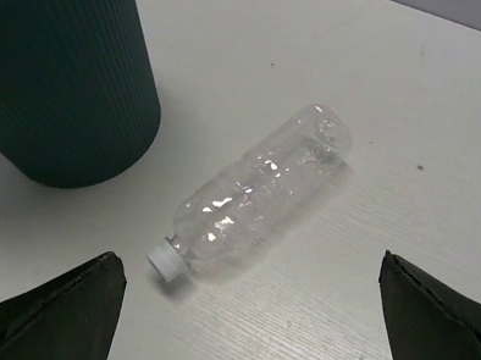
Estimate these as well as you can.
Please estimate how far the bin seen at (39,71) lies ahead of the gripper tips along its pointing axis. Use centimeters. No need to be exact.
~21 centimetres.
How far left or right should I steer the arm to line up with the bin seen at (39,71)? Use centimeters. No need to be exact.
Left: 16 centimetres.
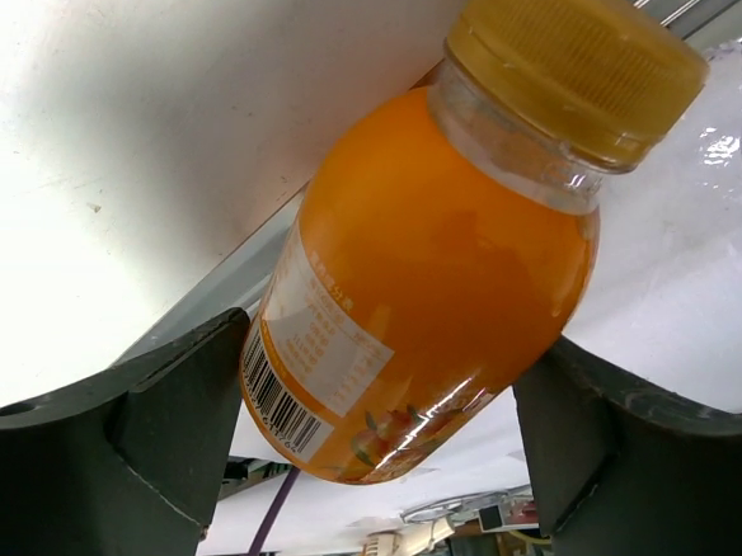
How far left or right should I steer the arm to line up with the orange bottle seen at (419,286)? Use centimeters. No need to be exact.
Right: 1 centimetre.
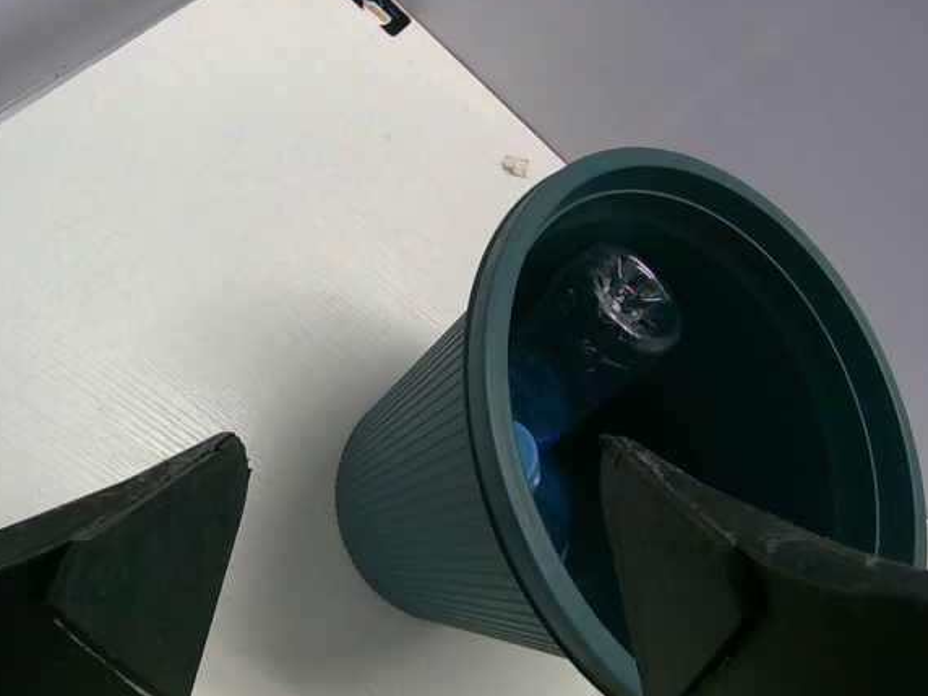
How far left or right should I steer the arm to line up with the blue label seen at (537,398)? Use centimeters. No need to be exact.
Right: 5 centimetres.
